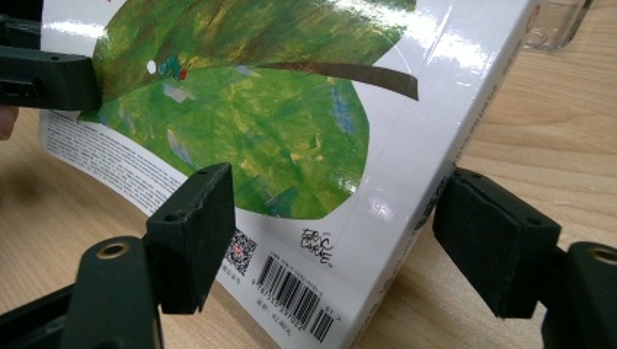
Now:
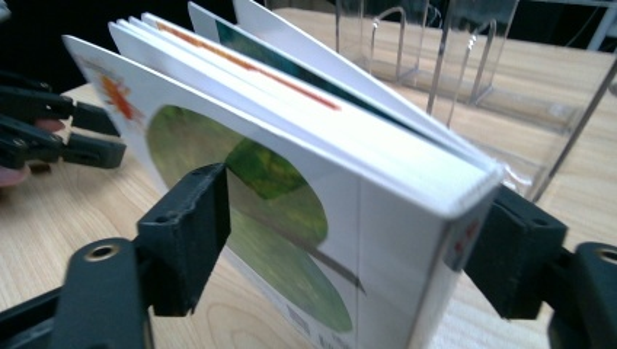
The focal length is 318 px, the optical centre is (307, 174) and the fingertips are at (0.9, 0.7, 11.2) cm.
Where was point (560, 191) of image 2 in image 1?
[598, 27]
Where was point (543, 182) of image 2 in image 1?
[575, 20]
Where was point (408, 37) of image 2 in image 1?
out of view
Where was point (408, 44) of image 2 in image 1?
out of view
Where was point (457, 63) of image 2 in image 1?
out of view
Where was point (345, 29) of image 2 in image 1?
out of view
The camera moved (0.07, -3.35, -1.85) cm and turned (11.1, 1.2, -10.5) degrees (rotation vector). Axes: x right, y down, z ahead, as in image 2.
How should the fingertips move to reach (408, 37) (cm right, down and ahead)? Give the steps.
Match in image 1: out of view, so can't triangulate
Depth by eye ≈ 31.5 cm
Right of the camera = (x − centre x) × depth ÷ focal length = (408 − 307) × 31.5 ÷ 318 = 10.0 cm
Down from the camera = (y − centre y) × depth ÷ focal length = (37 − 174) × 31.5 ÷ 318 = -13.6 cm
From the fingertips = (right, down, depth) − fingertips = (10.0, -13.6, 31.5) − (0.9, 0.7, 11.2) = (9.1, -14.3, 20.3) cm
Between the fingers? no
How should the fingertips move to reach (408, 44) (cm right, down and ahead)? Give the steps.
Match in image 1: out of view, so can't triangulate
Depth by eye ≈ 32.2 cm
Right of the camera = (x − centre x) × depth ÷ focal length = (408 − 307) × 32.2 ÷ 318 = 10.2 cm
Down from the camera = (y − centre y) × depth ÷ focal length = (44 − 174) × 32.2 ÷ 318 = -13.2 cm
From the fingertips = (right, down, depth) − fingertips = (10.2, -13.2, 32.2) − (0.9, 0.7, 11.2) = (9.3, -13.9, 21.0) cm
Between the fingers? no
